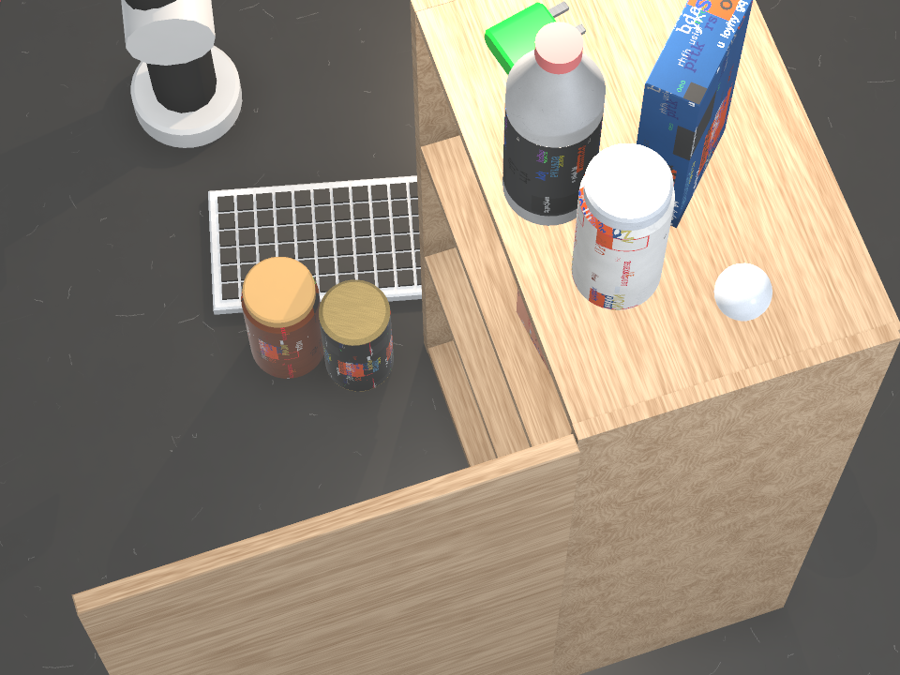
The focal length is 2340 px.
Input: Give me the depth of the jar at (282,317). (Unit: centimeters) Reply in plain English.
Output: Around 214 cm.
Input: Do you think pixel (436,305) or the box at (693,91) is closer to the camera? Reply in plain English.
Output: Should be the box at (693,91).
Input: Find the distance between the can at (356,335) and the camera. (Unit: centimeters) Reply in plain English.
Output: Approximately 214 cm.
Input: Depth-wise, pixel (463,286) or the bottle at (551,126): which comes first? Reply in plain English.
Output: That's the bottle at (551,126).
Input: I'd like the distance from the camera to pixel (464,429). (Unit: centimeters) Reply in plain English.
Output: 222 cm.
